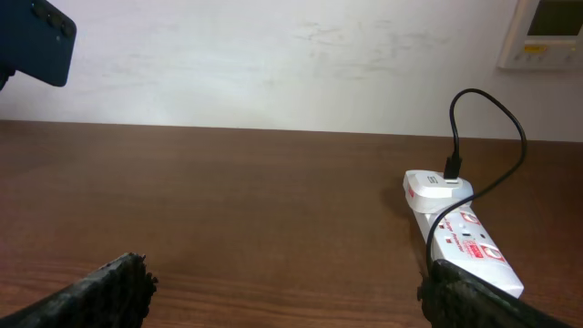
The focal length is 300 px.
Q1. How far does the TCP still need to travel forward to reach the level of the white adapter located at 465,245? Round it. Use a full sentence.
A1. The gripper's remaining advance to be level with the white adapter located at 465,245 is 17 cm.

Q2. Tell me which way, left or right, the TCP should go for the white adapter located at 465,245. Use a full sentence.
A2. The side of the gripper that the white adapter located at 465,245 is on is the right.

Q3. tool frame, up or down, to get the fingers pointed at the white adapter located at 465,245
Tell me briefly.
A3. Move the gripper down.

